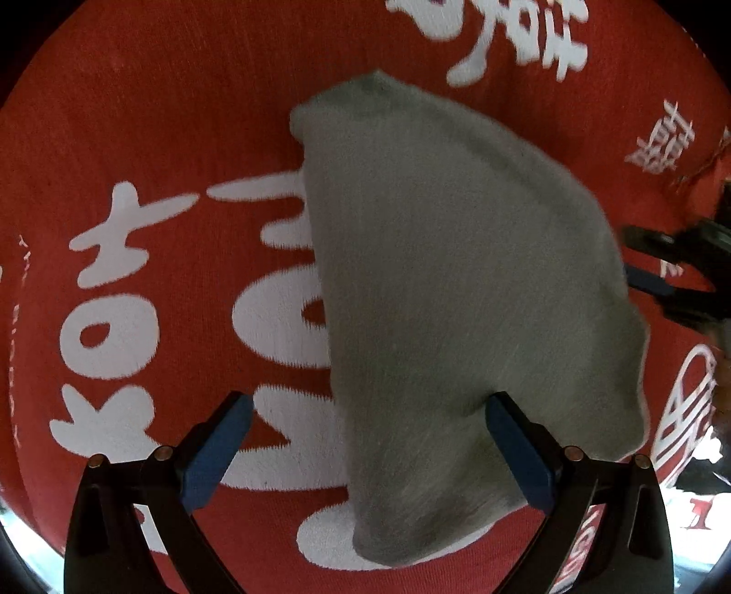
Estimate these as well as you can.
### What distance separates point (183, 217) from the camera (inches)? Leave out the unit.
6.5

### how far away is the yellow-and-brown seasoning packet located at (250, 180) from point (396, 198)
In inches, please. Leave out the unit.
can't see any yellow-and-brown seasoning packet

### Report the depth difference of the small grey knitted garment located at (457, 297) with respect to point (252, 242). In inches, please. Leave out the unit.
-1.5

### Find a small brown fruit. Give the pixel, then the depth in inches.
no small brown fruit in view

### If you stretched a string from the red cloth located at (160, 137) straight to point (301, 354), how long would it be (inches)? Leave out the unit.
9.0

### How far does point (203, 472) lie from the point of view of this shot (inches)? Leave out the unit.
2.4

